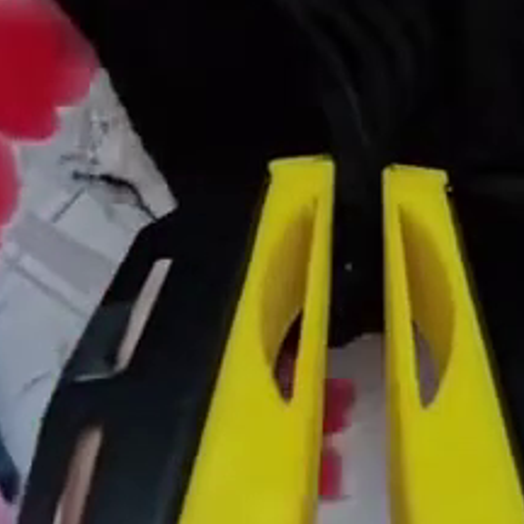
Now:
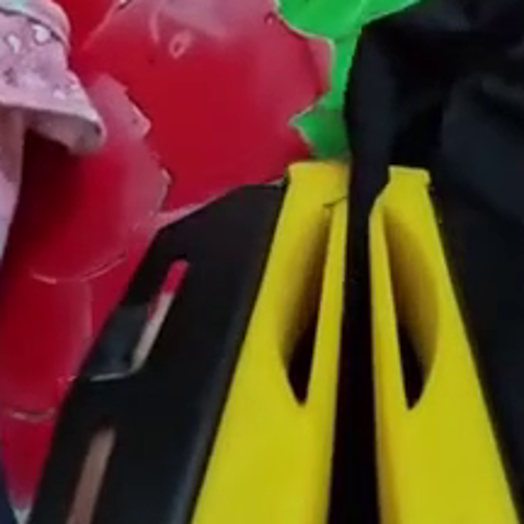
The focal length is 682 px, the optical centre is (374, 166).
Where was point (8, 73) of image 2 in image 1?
out of view
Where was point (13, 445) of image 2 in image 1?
out of view
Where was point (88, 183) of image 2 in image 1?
out of view
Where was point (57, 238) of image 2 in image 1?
out of view
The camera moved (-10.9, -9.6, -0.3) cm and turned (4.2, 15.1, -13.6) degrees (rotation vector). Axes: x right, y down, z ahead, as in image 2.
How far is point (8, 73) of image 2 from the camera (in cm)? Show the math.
Match in image 1: out of view, so can't triangulate
Depth by eye ~ 15.0 cm
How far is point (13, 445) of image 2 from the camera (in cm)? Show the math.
Match in image 1: out of view, so can't triangulate
Depth by eye ~ 17.5 cm
